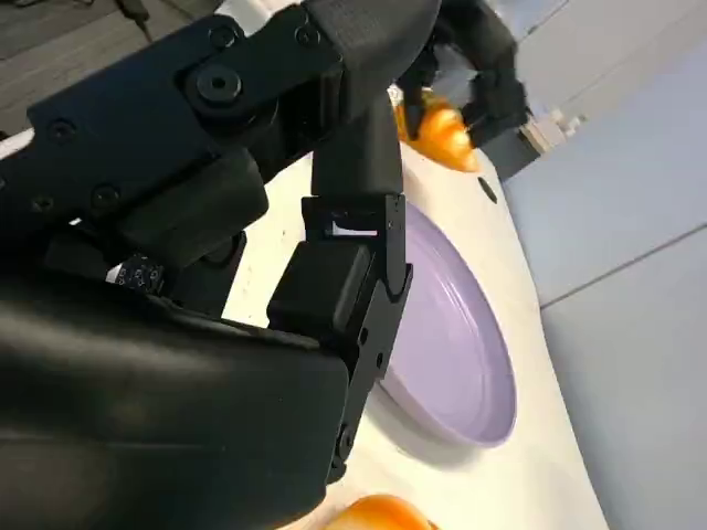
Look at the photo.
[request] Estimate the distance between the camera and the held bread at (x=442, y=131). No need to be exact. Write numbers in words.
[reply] fifteen inches
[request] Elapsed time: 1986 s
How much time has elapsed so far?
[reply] 1986 s
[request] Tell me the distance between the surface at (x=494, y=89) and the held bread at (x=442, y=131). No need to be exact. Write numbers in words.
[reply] two inches
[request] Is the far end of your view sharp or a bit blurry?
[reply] It looks a bit blurry, especially around the gripper at the top.
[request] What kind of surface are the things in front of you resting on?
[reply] A pale, cream-white tabletop
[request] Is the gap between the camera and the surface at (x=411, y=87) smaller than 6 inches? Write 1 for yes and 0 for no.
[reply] 0
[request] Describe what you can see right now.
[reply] Black robot arm parts fill much of the left side of the view, over a pale table with a round purple plate on it. Near the top, another black gripper is at a glossy orange-brown item that looks like bread, and a similar item is partly visible at the bottom edge. Pale grey panels are on the right, and a patch of dark floor shows at the top left.
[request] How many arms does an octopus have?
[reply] An octopus has eight arms.
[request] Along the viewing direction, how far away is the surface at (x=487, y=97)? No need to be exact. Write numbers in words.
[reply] fourteen inches
